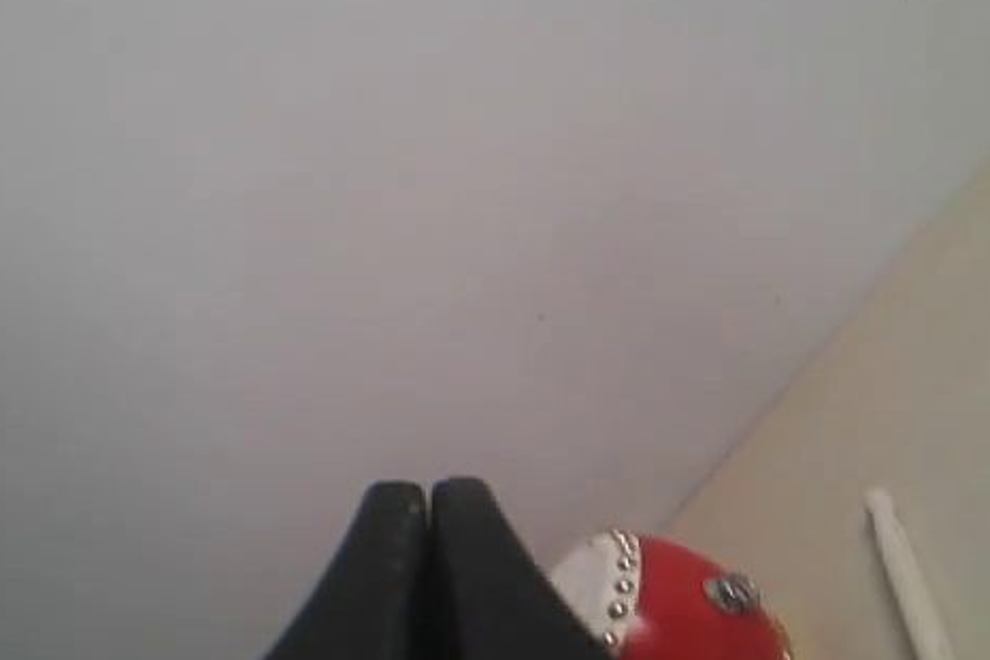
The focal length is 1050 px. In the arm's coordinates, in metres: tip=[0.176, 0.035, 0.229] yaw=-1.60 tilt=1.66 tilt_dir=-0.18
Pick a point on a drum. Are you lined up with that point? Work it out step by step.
Drum: pixel (703, 639)
Spot straight below the gripper: below the image
Error right in the image ≈ -0.102 m
Error up in the image ≈ 0.342 m
Image right, in the arm's axes = (cos(yaw), sin(yaw)) = (cos(-1.60), sin(-1.60)) = (-0.029, -1.000)
Image up, in the arm's axes = (-sin(yaw), cos(yaw)) = (1.000, -0.029)
Move = error right * image right + error up * image up = -0.102 * (-0.029, -1.000) + 0.342 * (1.000, -0.029) = (0.345, 0.092) m
Goal = tip + move = (0.176, 0.035) + (0.345, 0.092) = (0.521, 0.127) m
Distance to move = sqrt(0.345^2 + 0.092^2) = 0.357 m
Lined up (within 0.02 m)? 0.357 >= 0.02, so no
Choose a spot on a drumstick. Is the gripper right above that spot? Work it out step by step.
Drumstick: pixel (931, 652)
Spot straight below the gripper: below the image
Error right in the image ≈ -0.036 m
Error up in the image ≈ 0.265 m
Image right, in the arm's axes = (cos(yaw), sin(yaw)) = (cos(-1.60), sin(-1.60)) = (-0.029, -1.000)
Image up, in the arm's axes = (-sin(yaw), cos(yaw)) = (1.000, -0.029)
Move = error right * image right + error up * image up = -0.036 * (-0.029, -1.000) + 0.265 * (1.000, -0.029) = (0.266, 0.028) m
Goal = tip + move = (0.176, 0.035) + (0.266, 0.028) = (0.442, 0.063) m
Distance to move = sqrt(0.266^2 + 0.028^2) = 0.267 m
Lined up (within 0.02 m)? 0.267 >= 0.02, so no
